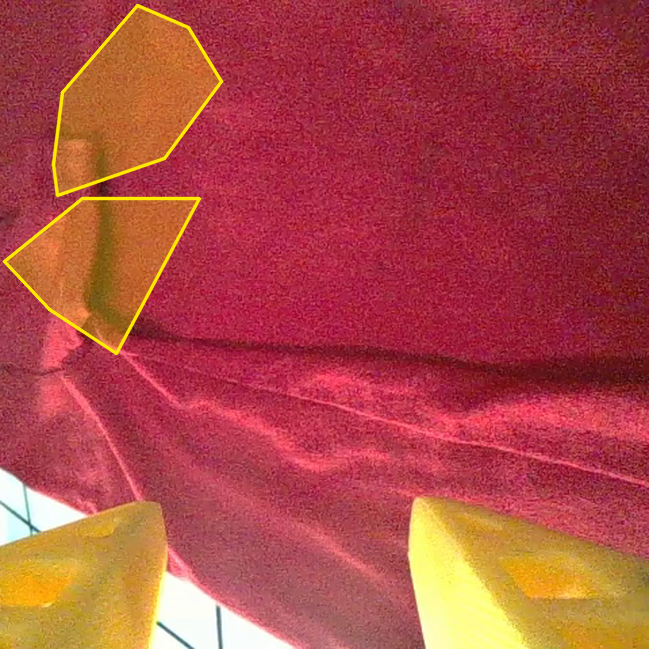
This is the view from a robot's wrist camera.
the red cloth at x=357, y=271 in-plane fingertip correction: Right: 2.2 cm / up: 1.6 cm
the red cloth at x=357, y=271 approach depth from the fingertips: 8.5 cm
